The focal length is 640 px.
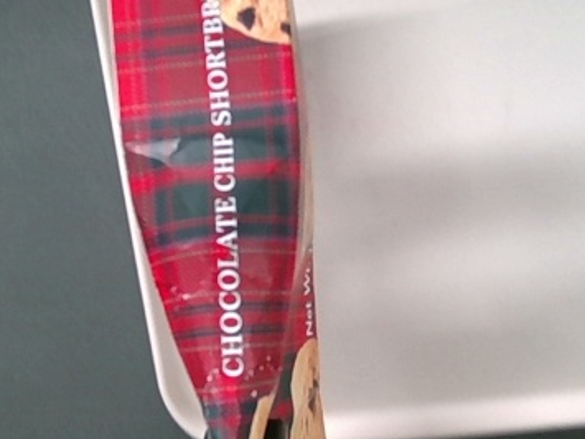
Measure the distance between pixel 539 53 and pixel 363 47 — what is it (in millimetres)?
64

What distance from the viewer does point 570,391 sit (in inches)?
9.94

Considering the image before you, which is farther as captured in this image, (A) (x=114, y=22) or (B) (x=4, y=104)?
(B) (x=4, y=104)

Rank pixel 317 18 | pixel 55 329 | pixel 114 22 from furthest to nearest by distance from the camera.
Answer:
pixel 55 329, pixel 317 18, pixel 114 22

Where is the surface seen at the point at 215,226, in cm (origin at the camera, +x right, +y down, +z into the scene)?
(-1.5, 0.1, 12.2)

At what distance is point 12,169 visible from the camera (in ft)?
0.834

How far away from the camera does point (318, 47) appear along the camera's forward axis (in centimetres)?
23.9

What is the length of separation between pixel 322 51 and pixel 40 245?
13.6 centimetres

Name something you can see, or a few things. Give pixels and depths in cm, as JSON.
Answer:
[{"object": "box", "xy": [226, 188], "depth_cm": 12.1}, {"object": "tray", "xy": [547, 83], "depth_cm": 23.7}]

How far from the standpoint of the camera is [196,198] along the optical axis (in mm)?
122

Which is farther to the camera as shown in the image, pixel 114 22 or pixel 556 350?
pixel 556 350

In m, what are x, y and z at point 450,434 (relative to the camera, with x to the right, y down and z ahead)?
(0.065, 0.088, 0.258)

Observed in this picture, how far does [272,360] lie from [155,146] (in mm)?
47

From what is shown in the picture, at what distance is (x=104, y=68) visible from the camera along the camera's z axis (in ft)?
0.806

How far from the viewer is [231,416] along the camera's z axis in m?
0.122

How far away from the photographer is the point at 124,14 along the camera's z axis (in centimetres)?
12.4

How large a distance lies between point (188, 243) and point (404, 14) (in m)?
0.152

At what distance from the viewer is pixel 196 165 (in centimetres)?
12.1
